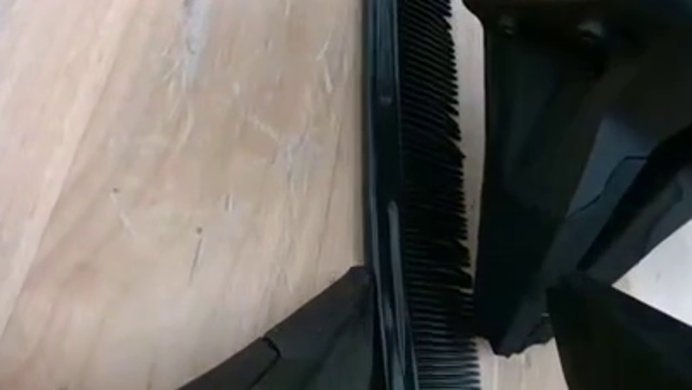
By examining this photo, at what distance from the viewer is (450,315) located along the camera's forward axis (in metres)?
0.115

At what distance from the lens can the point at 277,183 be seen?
0.352 ft

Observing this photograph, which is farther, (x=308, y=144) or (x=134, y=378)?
(x=308, y=144)

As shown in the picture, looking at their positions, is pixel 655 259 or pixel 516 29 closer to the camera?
pixel 516 29

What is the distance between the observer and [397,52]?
0.424 feet

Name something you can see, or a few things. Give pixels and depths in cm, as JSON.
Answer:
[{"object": "black comb", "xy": [409, 192], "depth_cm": 11.8}]

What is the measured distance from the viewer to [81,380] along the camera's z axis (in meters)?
0.081

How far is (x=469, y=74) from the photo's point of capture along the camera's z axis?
14.0 centimetres

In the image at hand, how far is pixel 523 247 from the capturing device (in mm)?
111

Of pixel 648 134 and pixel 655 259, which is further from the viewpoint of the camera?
pixel 655 259

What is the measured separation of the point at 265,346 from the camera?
7.3 cm

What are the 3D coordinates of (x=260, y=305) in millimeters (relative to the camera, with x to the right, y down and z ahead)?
(-14, 19, 98)

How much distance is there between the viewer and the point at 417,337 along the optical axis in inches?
4.26

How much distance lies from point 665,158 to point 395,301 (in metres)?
0.065

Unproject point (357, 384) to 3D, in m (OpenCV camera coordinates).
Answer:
(0.002, 0.029, 0.087)

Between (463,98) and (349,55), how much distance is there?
32 millimetres

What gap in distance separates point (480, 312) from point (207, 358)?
0.189ft

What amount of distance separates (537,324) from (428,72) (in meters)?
0.063
